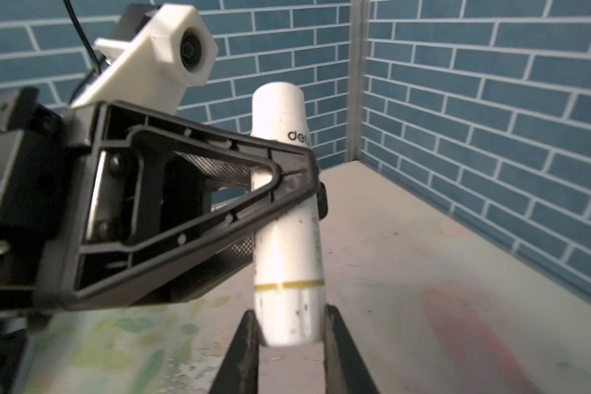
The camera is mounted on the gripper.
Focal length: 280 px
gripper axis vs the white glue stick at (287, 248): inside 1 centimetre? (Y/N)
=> N
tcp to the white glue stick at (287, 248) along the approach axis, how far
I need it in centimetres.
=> 0.8 centimetres
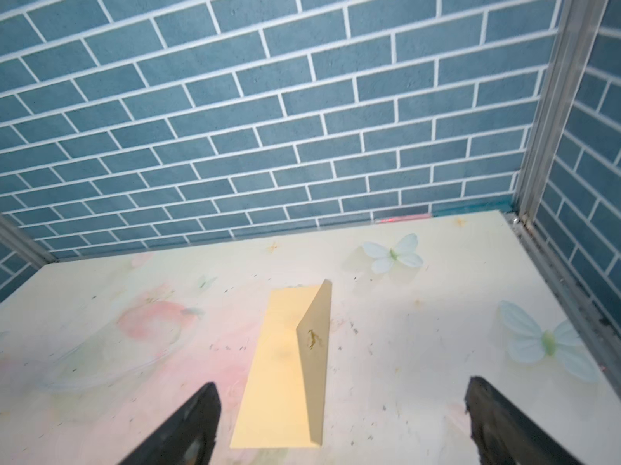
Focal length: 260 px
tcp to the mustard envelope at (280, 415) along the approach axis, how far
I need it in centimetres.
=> 14.0 centimetres
